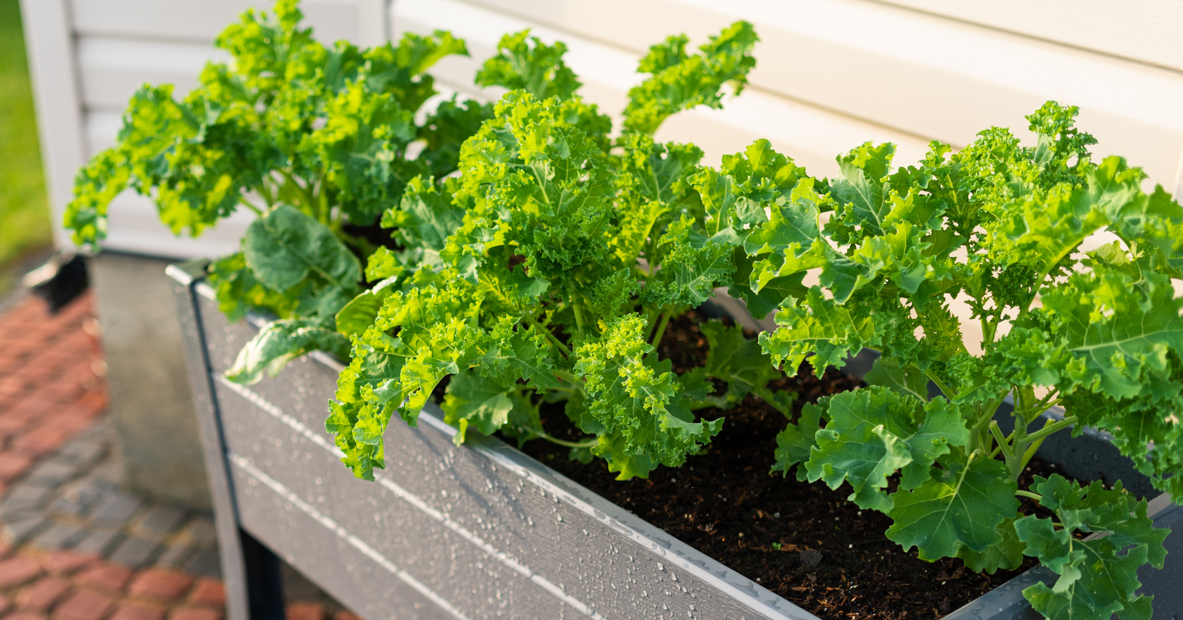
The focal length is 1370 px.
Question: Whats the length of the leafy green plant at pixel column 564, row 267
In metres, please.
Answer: 0.5

